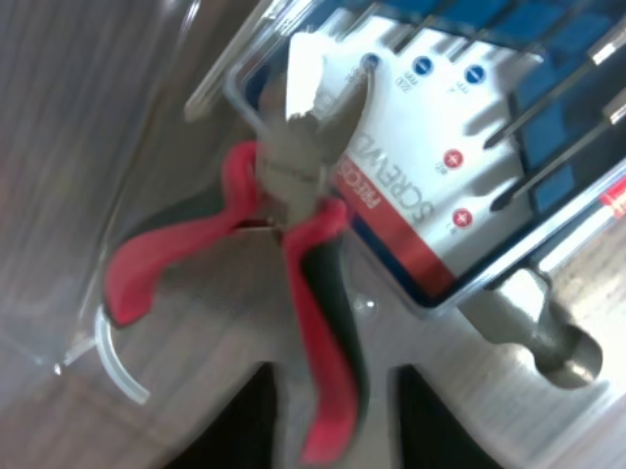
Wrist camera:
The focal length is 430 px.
Input: What's the spatial distance between the surface at x=548, y=403 and the surface at x=154, y=331?
Output: about 13.1 cm
Input: camera to the surface at x=607, y=365 distance pls
Output: about 12.0 cm
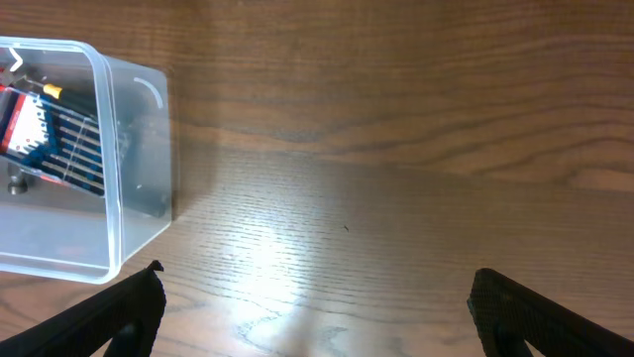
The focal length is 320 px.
Input: What's the spatial distance between the surface at x=553, y=134 and the surface at x=274, y=113?
Output: about 24.4 cm
Input: camera to the surface at x=274, y=113 distance pls
Output: about 30.5 cm
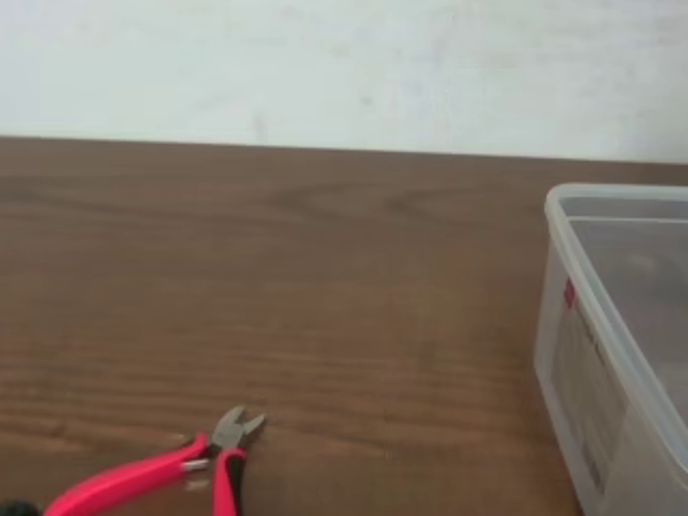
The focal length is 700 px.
Input: What's the spatial distance between the surface at x=142, y=332 and the surface at x=521, y=332?
Output: about 21.1 cm
Input: camera to the surface at x=228, y=287 distance pls
Output: about 42.1 cm
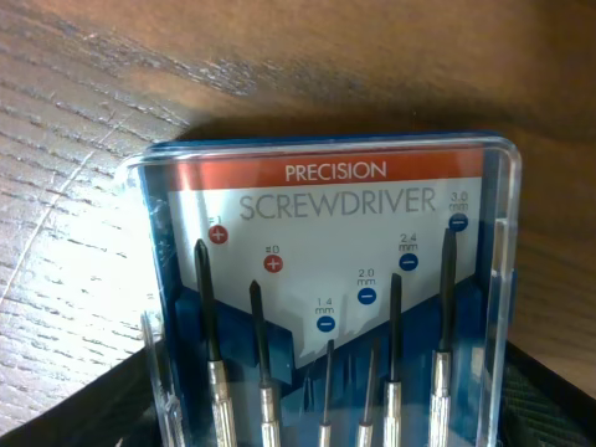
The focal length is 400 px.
Input: What's the spatial distance between the surface at x=5, y=109 and the surface at x=81, y=185?
Output: about 2.1 cm
Input: camera to the surface at x=5, y=109 distance pls
Output: about 8.6 cm
